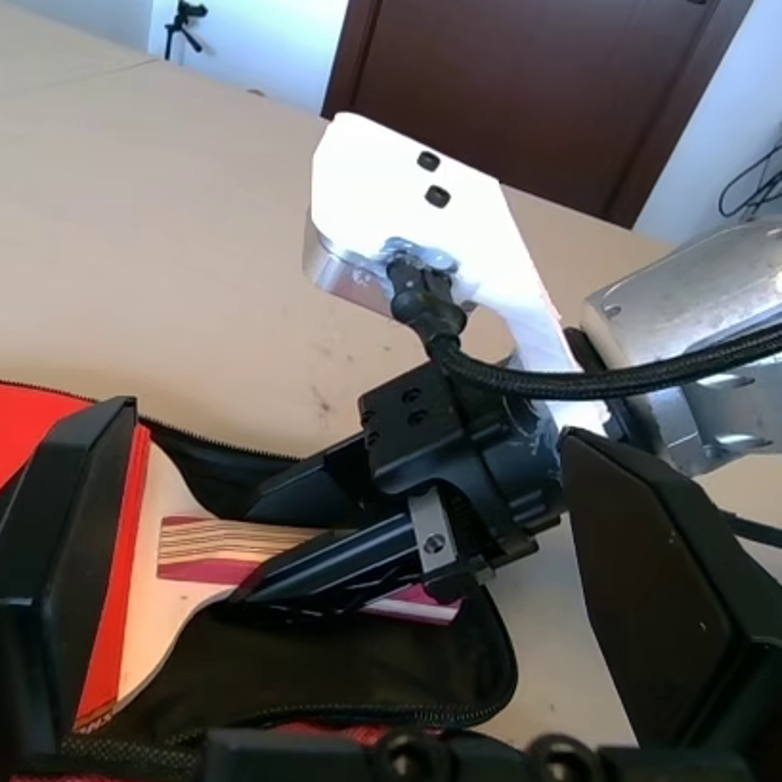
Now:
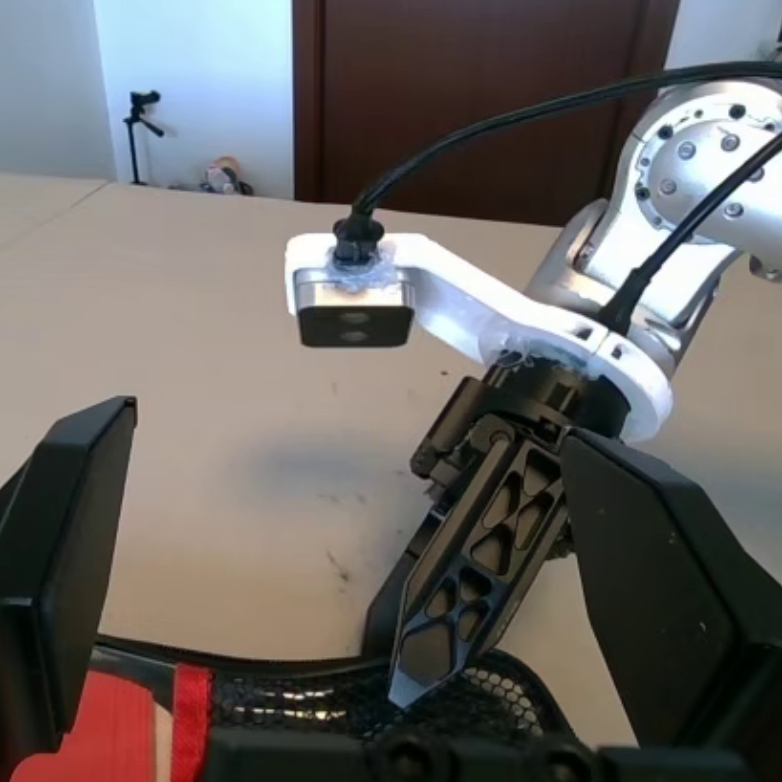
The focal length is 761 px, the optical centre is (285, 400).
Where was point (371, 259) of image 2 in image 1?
moved
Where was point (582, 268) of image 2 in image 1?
moved
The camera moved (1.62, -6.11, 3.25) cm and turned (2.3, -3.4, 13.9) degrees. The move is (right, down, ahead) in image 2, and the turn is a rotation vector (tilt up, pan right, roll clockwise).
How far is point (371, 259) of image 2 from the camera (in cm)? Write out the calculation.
Same point in image 1: it moved, so can't triangulate
Depth ~ 27.6 cm
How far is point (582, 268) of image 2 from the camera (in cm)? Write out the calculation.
Same point in image 1: it moved, so can't triangulate
Depth ~ 27.6 cm
